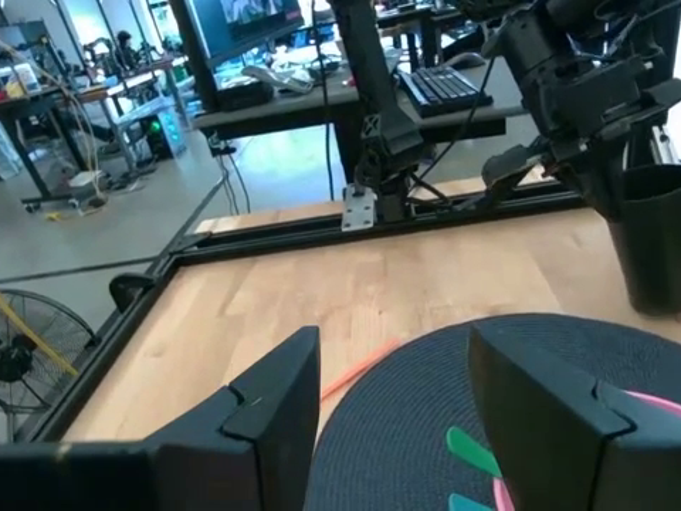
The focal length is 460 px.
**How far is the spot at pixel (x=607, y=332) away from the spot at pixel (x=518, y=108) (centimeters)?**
Straight line: 63.3cm.

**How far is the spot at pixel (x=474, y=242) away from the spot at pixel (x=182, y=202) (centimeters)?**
Straight line: 345.1cm.

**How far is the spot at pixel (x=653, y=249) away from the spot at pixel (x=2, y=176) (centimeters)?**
Straight line: 629.3cm.

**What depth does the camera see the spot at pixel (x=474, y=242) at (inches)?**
The spot at pixel (x=474, y=242) sits about 25.6in away.

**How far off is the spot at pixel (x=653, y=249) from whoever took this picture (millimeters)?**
408mm or so.

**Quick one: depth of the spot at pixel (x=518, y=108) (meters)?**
Approximately 0.942m.

